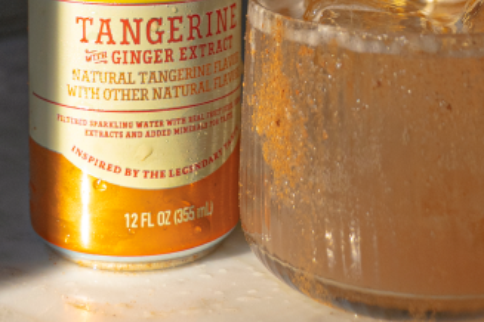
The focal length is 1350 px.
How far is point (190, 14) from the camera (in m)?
0.363
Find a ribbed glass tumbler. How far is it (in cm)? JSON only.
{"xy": [416, 160], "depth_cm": 33.2}
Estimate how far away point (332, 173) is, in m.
0.340
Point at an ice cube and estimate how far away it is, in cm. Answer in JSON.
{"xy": [364, 9], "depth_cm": 35.9}
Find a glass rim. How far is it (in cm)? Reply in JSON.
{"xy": [410, 37], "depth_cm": 32.9}
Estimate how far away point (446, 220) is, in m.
0.333
